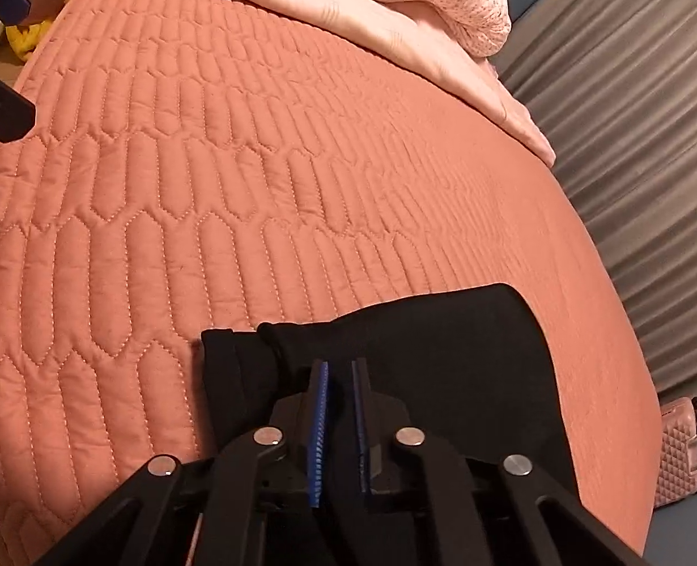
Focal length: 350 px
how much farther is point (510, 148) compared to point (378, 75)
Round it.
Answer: about 33 centimetres
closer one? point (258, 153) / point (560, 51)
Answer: point (258, 153)
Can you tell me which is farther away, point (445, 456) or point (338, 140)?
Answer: point (338, 140)
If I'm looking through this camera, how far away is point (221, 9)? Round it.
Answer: about 29 centimetres
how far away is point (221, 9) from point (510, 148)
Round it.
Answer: about 74 centimetres
